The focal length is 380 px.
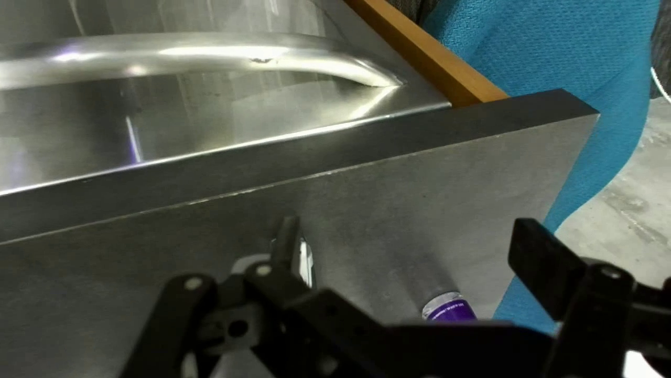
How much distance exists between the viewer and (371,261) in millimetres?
308

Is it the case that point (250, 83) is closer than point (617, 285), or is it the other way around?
point (617, 285)

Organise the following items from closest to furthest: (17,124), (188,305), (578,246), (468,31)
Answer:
(188,305), (17,124), (468,31), (578,246)

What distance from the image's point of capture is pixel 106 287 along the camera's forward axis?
23.3 cm

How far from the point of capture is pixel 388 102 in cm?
28.3

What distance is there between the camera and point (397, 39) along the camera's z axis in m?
0.454

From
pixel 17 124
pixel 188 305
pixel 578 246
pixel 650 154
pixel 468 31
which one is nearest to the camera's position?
pixel 188 305

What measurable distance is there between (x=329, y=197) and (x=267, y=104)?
0.085 metres

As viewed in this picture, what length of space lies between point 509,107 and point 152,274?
26.5 cm

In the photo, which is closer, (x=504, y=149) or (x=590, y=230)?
(x=504, y=149)

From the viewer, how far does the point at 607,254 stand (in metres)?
1.167

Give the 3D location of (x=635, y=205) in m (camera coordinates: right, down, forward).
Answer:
(1.013, 0.054, 1.301)

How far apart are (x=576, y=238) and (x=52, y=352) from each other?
134.7cm

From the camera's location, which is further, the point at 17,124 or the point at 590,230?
the point at 590,230

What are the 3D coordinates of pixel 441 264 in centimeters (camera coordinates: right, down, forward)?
(9.5, 6.8, 34.8)

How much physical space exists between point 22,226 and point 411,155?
21.5 cm

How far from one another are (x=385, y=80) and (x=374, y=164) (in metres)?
0.093

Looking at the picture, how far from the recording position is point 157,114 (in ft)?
0.853

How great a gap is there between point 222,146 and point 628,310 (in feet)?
0.704

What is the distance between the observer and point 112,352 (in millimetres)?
275

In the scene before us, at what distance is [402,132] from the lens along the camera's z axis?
0.838 feet

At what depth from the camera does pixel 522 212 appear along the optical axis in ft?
1.092

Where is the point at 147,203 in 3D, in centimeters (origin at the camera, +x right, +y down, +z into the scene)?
(-10.1, 0.8, 20.7)
